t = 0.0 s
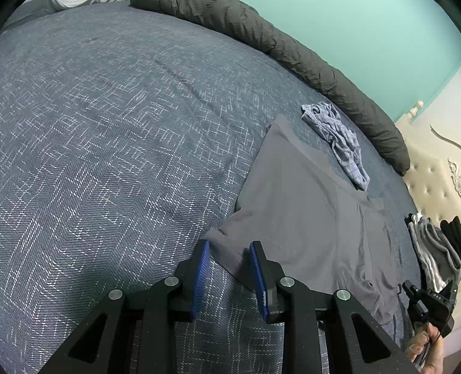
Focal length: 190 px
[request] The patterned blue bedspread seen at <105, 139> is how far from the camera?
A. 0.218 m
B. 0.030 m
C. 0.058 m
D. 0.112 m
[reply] D
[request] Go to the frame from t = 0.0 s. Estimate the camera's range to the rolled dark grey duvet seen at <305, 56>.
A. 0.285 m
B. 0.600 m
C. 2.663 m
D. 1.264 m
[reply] B
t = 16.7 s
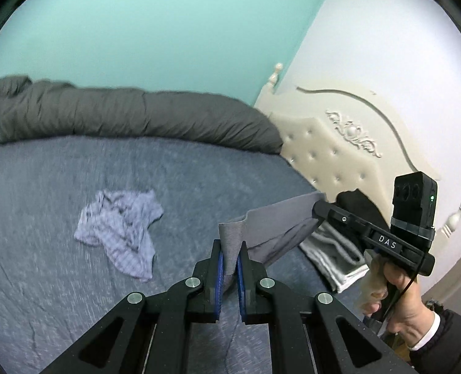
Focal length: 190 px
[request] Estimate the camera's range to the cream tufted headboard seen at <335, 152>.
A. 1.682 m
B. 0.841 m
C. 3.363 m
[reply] B
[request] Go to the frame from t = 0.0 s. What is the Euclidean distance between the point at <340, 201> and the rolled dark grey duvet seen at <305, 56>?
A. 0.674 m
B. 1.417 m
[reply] A
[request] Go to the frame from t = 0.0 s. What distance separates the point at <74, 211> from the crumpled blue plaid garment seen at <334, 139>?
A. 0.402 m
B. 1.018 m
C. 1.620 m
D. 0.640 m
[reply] A
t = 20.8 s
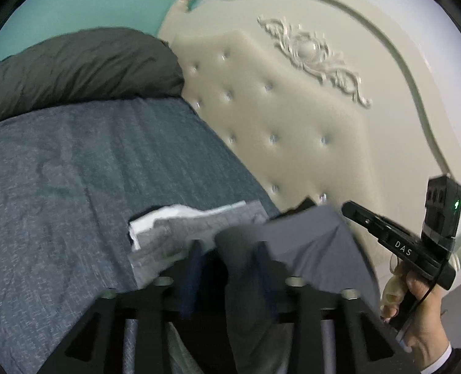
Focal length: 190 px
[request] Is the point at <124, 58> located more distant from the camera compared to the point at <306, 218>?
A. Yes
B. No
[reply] A
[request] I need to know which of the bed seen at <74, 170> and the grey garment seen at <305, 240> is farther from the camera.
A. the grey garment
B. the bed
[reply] B
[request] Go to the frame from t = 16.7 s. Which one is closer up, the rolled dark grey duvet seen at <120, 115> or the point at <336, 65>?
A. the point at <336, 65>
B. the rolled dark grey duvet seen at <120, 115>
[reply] B
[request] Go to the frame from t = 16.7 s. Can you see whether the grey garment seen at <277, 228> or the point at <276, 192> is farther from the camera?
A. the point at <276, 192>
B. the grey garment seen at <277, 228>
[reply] A
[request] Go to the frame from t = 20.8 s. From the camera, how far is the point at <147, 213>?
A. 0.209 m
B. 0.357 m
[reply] B
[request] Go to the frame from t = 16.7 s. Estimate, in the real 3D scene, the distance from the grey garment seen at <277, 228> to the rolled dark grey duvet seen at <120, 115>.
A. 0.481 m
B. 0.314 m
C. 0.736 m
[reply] C
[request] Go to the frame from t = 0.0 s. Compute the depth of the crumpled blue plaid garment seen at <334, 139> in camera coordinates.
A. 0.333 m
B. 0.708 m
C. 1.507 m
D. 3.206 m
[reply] A
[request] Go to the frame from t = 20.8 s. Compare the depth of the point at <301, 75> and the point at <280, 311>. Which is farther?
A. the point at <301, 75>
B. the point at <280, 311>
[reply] A
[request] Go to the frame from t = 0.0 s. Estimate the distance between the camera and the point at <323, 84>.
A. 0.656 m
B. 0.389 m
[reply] A
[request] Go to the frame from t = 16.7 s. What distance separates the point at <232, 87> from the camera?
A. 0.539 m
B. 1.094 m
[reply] B
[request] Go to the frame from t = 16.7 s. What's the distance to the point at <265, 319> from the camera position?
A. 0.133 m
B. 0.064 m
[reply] B
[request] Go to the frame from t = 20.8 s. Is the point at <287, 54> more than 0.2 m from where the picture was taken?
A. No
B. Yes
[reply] B
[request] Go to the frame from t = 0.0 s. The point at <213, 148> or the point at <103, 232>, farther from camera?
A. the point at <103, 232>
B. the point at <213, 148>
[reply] B
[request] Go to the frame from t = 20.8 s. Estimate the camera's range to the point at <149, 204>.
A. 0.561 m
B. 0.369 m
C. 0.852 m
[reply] B
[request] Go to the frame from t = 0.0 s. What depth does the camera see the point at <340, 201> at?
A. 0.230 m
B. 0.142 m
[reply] A
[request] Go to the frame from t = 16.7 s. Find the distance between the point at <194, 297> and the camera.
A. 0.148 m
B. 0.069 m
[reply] B
